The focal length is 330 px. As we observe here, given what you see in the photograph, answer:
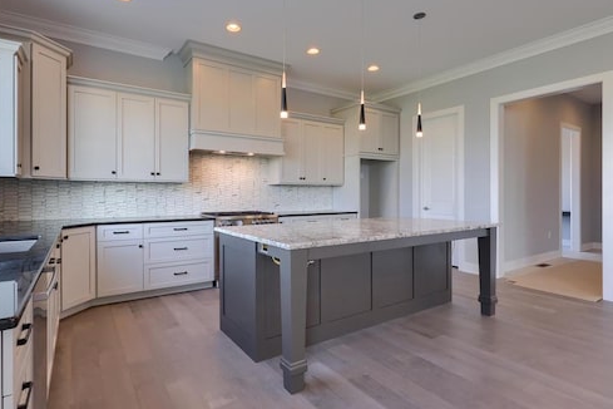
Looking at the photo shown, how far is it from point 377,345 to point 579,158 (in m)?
6.48

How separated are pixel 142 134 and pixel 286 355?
9.48 feet

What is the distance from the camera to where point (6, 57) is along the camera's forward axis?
241 cm

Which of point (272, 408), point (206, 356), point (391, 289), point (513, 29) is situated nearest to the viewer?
point (272, 408)

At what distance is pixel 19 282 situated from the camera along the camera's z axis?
108cm

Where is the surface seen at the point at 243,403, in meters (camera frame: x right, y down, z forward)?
(-0.36, 1.10, 1.86)

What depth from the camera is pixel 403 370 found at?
7.39ft

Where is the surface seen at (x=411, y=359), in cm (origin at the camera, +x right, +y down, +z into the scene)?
(72, 107, 240)

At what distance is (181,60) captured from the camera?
415 centimetres

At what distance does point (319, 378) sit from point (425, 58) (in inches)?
161

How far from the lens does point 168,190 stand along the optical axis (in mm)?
4088

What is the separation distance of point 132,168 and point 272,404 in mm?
2871

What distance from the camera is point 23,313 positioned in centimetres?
93

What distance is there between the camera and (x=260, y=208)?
4.95 metres

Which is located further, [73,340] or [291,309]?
[73,340]

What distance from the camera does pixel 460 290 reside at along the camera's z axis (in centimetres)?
405

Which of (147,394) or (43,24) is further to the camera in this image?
(43,24)

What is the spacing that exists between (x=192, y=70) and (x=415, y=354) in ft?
12.0

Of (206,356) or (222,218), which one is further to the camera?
(222,218)

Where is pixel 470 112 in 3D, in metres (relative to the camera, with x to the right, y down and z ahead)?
(2.27, -1.29, 4.80)

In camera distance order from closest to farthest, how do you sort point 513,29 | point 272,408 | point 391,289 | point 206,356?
1. point 272,408
2. point 206,356
3. point 391,289
4. point 513,29

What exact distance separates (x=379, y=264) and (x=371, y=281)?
0.17 metres

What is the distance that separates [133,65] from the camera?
12.6 feet
